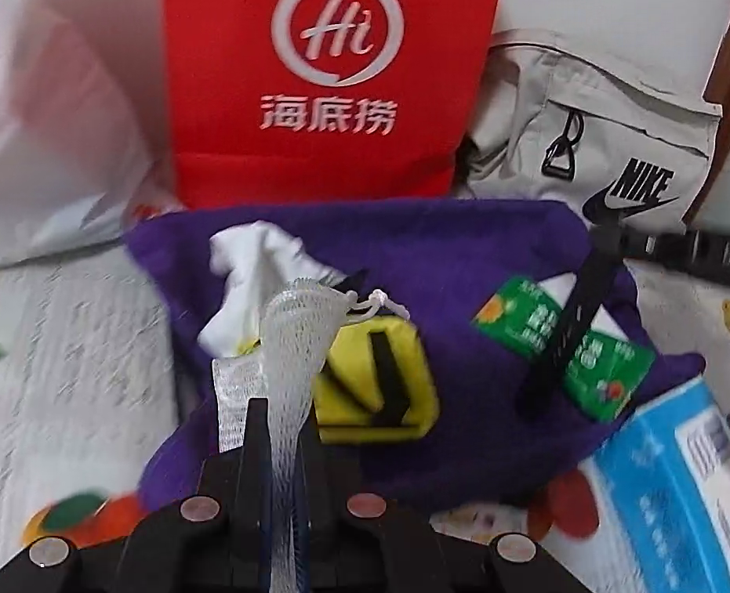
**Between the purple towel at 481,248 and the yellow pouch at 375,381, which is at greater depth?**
purple towel

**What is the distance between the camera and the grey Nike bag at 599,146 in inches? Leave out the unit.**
15.3

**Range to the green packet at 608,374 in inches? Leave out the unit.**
11.1

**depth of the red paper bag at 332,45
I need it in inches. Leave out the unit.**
11.3

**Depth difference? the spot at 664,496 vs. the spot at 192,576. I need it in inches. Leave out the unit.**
6.4

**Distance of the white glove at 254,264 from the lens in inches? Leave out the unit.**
10.2

